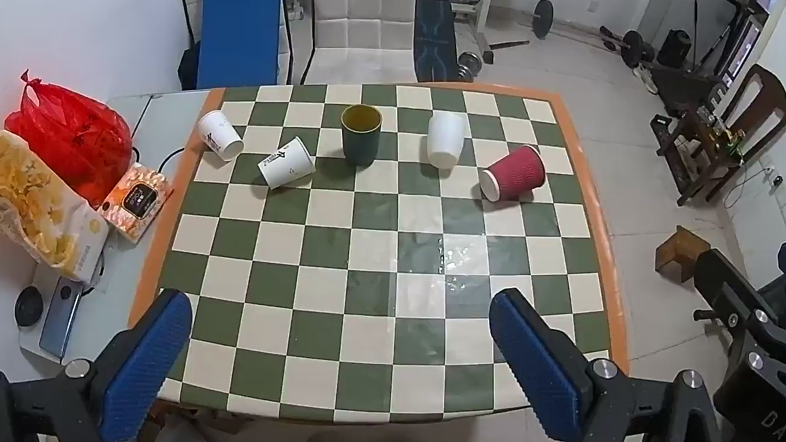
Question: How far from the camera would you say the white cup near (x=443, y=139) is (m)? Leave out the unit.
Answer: 0.670

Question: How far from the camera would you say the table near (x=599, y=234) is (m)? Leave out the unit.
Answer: 0.608

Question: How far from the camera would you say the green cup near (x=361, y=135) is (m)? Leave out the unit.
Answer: 0.633

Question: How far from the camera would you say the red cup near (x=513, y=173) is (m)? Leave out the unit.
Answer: 0.625

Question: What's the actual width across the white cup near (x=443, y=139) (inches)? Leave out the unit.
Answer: 2.8

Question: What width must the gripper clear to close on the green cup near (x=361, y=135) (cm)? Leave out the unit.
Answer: 6.7

